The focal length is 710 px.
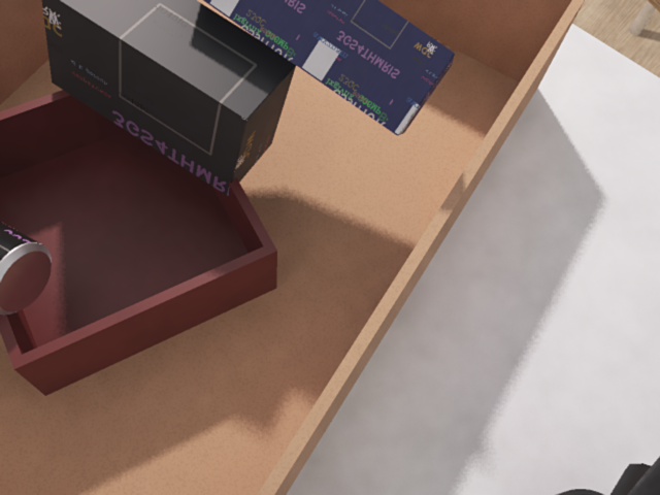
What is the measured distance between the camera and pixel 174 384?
0.534 meters

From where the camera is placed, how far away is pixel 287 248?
1.934ft

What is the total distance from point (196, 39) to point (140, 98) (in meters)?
0.061

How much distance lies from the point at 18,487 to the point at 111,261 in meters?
0.177

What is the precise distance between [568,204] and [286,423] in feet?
1.028

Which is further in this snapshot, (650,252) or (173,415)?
(650,252)

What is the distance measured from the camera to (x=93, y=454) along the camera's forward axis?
0.509m

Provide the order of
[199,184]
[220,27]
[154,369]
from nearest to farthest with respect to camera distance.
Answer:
1. [220,27]
2. [154,369]
3. [199,184]

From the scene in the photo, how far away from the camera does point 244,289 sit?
541mm

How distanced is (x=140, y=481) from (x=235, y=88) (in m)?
0.281

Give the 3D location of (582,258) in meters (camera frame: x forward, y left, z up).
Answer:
(0.609, -0.215, -0.009)

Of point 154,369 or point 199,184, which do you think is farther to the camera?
point 199,184

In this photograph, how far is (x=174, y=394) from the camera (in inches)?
20.91

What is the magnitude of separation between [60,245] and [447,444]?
0.341 m

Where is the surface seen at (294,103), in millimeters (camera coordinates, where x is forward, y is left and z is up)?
(652, 33, 132)

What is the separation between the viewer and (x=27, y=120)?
1.814ft

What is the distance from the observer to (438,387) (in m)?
0.551

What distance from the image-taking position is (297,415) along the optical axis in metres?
0.531

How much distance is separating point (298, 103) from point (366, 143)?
2.91 inches

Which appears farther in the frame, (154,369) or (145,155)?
(145,155)

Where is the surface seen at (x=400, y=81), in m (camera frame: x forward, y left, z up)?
(0.462, -0.046, 0.107)

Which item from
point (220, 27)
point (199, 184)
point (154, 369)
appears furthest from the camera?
point (199, 184)

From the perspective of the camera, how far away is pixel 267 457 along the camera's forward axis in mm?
517
